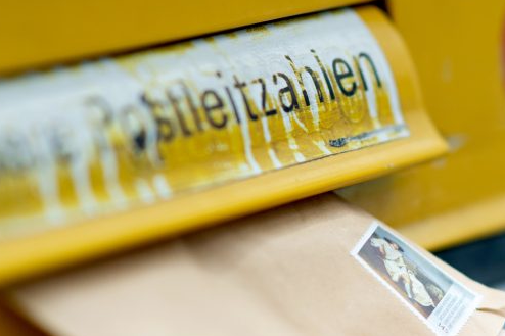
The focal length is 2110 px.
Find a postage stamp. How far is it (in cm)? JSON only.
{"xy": [416, 281], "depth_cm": 56.8}
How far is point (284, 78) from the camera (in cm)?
55.3
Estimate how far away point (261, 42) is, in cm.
55.5
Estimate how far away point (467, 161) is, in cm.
63.7
